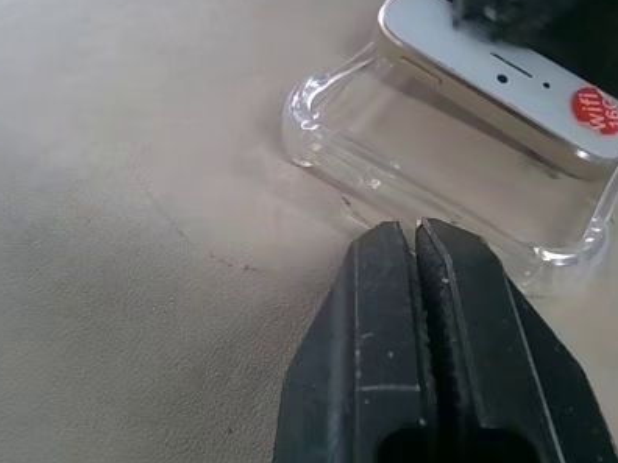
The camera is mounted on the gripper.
> Along the viewing direction, how far away is the point at [556, 346]? Roughly is fine. Spell it out.
sixty-six millimetres
> How far from the camera would you say the point at [419, 189] is? Roughly is fine. Spell it out.
one hundred twelve millimetres
> How far is the point at [540, 217] from me, looking through this camera? Roughly is fine. Spell it out.
one hundred nine millimetres
> Tell me the distance between the camera and the point at [208, 441]. Roughly is fine. Spell it out.
eighty-six millimetres
